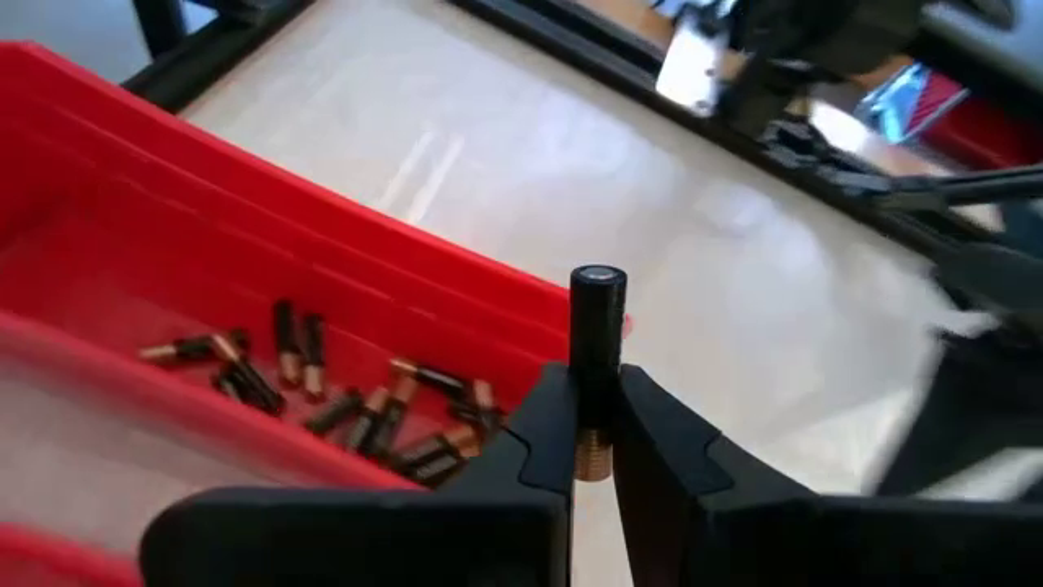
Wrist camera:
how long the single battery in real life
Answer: roughly 1.6 inches
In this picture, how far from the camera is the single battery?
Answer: roughly 3.8 inches
